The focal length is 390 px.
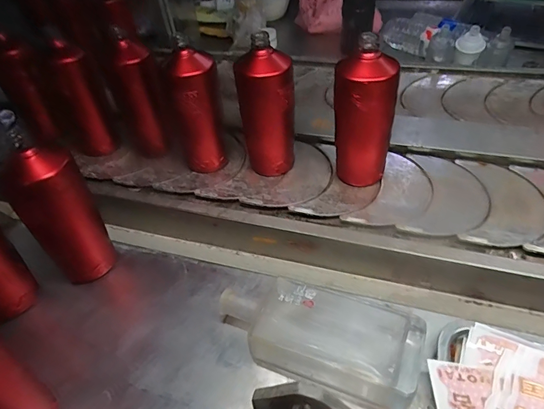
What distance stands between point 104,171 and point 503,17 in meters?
1.12

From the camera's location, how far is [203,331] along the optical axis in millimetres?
467

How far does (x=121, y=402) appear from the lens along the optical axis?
16.22 inches

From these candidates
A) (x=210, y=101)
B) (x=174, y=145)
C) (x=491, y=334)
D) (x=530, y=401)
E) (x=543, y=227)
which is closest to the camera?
(x=530, y=401)

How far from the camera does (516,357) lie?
15.93 inches

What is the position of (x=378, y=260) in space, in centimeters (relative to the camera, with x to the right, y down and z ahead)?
(14.5, 7.6, 52.3)

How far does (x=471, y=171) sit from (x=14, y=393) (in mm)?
636

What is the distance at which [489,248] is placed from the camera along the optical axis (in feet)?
1.64

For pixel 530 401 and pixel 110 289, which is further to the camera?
pixel 110 289

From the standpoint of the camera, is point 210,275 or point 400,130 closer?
point 210,275

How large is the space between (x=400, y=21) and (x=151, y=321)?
949 mm

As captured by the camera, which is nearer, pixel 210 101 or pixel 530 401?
pixel 530 401

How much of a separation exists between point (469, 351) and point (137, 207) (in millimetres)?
473

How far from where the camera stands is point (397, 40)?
994mm

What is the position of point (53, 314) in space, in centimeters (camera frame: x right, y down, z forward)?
(-28.0, 14.1, 49.5)

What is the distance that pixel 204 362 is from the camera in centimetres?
43.9

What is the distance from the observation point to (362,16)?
0.96m

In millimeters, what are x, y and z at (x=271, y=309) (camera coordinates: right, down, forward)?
(0, 117, 428)

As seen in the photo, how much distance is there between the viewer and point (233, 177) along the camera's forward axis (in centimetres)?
64.5

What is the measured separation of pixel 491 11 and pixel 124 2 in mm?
1033

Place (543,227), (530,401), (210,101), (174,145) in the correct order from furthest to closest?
(174,145) → (210,101) → (543,227) → (530,401)

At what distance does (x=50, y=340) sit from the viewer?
0.46 m

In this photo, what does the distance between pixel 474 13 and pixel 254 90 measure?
89.9 cm
